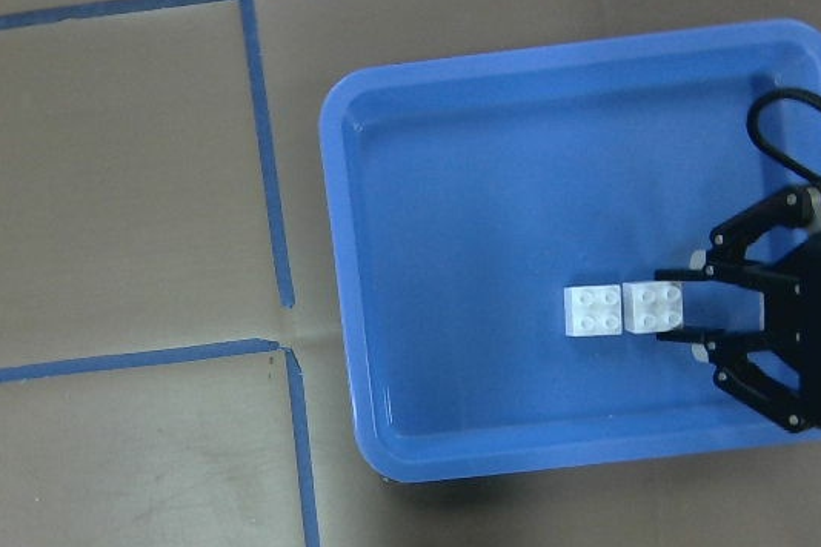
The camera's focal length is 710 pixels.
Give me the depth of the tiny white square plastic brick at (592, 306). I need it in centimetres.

46.8 centimetres

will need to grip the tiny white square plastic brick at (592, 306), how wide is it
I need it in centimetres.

3.6 centimetres

